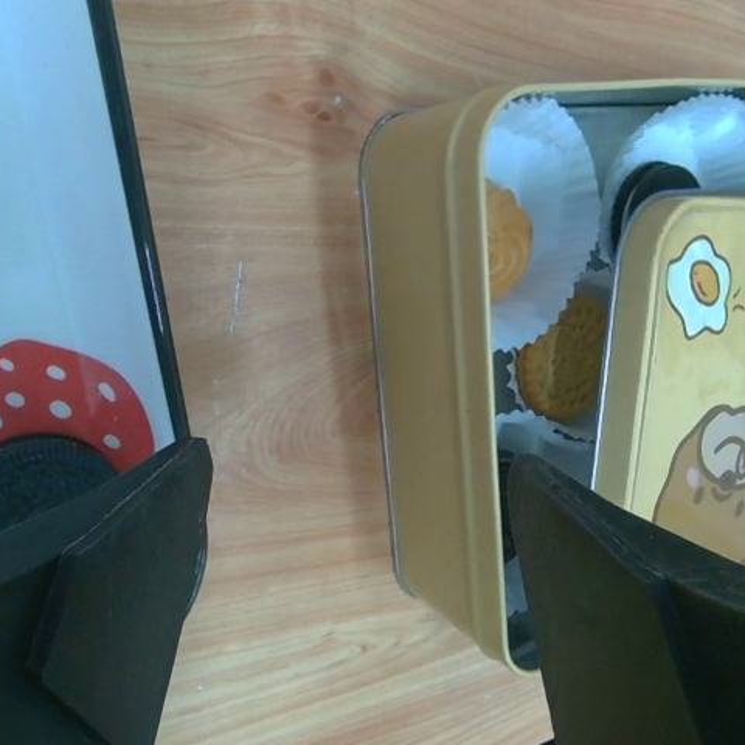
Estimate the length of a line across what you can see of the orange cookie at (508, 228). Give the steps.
Real span ≈ 3.4 cm
Opposite edges: (507, 190), (512, 290)
Apparent span = √((512 - 507)² + (290 - 190)²) = 100 px
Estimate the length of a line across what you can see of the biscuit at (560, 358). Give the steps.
Real span ≈ 4.3 cm
Opposite edges: (552, 417), (568, 303)
Apparent span = √((568 - 552)² + (417 - 303)²) = 115 px
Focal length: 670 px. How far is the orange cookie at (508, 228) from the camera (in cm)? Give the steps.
Distance = focal length · real span / apparent span = 670 · 3.4 / 100 = 22.8 cm
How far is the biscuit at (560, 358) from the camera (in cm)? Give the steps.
Distance = focal length · real span / apparent span = 670 · 4.3 / 115 = 25.1 cm
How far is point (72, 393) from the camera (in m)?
0.179
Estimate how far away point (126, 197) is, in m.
0.177
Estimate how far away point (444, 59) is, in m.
0.224
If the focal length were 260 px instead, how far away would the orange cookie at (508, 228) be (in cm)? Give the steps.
Distance = focal length · real span / apparent span = 260 · 3.4 / 100 = 8.8 cm
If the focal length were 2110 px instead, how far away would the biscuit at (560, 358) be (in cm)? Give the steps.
Distance = focal length · real span / apparent span = 2110 · 4.3 / 115 = 78.9 cm
